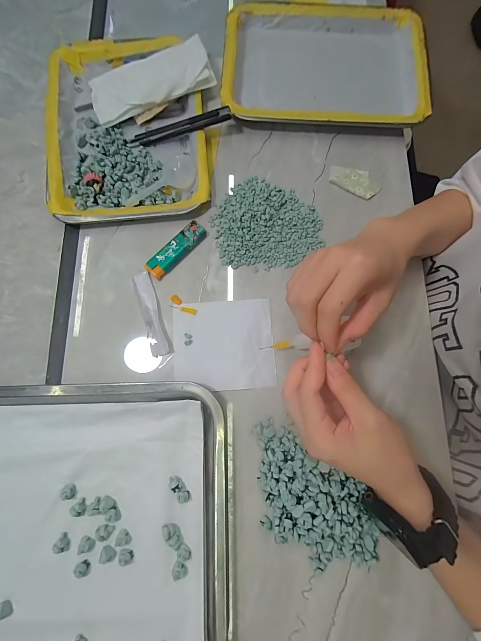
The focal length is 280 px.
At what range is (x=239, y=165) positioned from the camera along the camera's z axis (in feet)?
1.174

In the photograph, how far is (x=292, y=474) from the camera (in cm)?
26.9

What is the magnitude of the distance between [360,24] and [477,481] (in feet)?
1.950

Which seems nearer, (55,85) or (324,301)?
(324,301)

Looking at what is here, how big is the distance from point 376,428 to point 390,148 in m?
0.367

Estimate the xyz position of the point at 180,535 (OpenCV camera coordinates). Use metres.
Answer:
(-0.057, 0.206, 0.271)

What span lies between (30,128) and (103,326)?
298 mm

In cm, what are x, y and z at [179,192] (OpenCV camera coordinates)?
(-7.4, -15.7, 34.8)

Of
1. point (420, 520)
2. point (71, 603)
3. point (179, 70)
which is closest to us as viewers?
point (420, 520)

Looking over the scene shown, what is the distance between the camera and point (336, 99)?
485mm

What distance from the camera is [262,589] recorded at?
26.6 centimetres

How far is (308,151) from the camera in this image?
14.49 inches

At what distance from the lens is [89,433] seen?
0.943 ft

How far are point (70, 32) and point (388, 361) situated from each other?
634 mm

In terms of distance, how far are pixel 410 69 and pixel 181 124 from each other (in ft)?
1.255

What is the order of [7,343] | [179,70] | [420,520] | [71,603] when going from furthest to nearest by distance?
[179,70] > [7,343] > [71,603] > [420,520]

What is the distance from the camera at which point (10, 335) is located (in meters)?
0.315

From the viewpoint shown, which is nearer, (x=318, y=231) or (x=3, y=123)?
(x=318, y=231)

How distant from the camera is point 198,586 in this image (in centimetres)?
26.1

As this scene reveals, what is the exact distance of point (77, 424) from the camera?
28.8 cm

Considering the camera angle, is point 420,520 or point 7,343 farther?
point 7,343

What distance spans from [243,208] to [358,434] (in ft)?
0.855

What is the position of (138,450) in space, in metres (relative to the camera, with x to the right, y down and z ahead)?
(-0.102, 0.131, 0.285)
